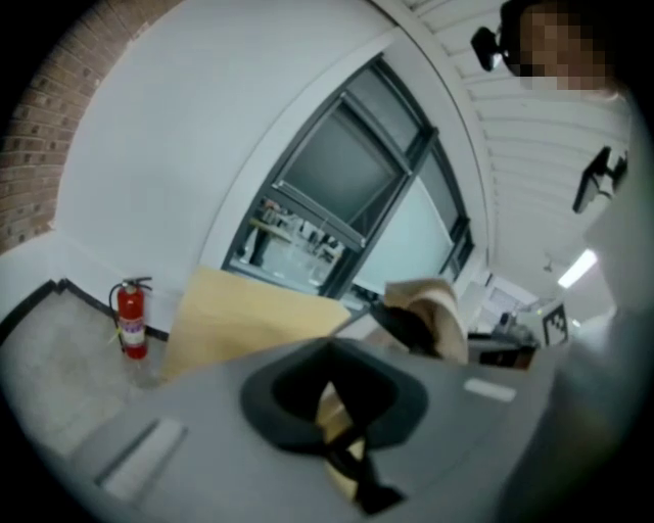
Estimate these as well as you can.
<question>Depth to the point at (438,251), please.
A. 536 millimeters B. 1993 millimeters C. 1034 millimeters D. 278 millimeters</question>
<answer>B.</answer>
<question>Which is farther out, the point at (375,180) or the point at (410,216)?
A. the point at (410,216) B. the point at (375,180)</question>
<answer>A.</answer>
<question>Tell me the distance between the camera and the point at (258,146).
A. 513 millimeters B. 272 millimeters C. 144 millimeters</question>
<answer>A.</answer>
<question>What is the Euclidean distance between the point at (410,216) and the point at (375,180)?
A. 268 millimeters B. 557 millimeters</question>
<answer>B.</answer>
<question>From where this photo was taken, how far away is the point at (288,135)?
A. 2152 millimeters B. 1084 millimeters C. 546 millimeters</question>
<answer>C.</answer>
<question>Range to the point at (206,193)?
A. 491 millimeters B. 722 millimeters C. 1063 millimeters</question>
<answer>A.</answer>
